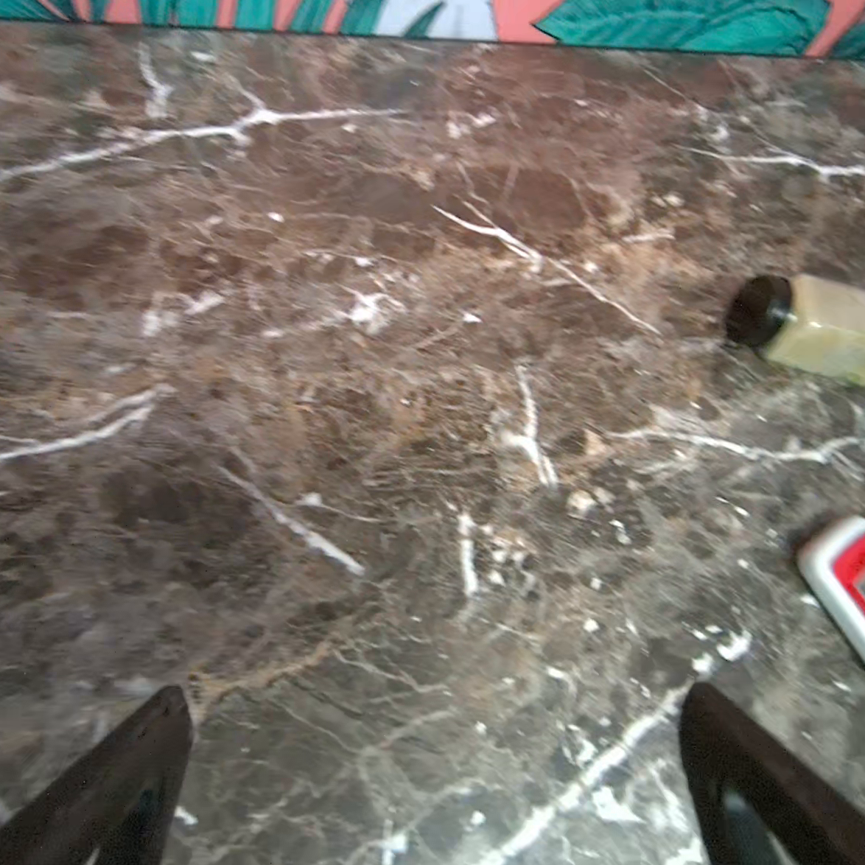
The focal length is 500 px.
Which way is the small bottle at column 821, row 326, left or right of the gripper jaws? right
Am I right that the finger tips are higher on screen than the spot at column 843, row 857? yes
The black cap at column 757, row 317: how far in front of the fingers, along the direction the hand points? 24.6 centimeters
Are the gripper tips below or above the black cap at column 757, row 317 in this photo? below
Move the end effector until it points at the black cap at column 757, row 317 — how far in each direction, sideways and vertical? right by 21.2 centimeters / up by 0.5 centimeters
